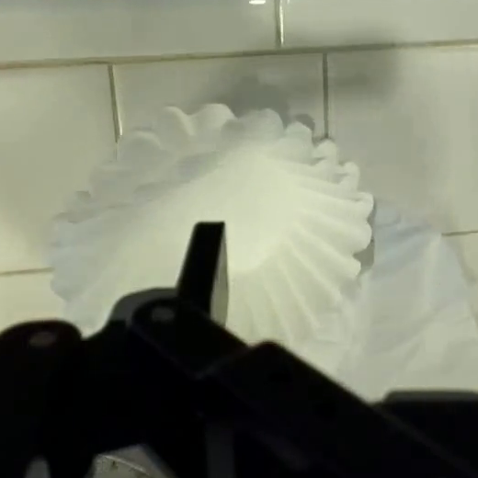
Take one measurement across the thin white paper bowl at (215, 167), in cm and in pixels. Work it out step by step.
Real span ≈ 14.6 cm
Edges: (63, 214), (370, 229)
Span in pixels = √((370 − 63)² + (229 − 214)²) = 307 px
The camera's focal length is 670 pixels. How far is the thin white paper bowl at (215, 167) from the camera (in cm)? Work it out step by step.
Distance from the camera = focal length × real span / span in pixels = 670 × 14.6 / 307 = 31.9 cm
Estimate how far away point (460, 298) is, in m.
0.414
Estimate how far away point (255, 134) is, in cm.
31.6
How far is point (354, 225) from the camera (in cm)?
33.5
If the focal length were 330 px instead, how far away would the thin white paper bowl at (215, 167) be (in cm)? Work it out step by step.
Distance from the camera = focal length × real span / span in pixels = 330 × 14.6 / 307 = 15.7 cm
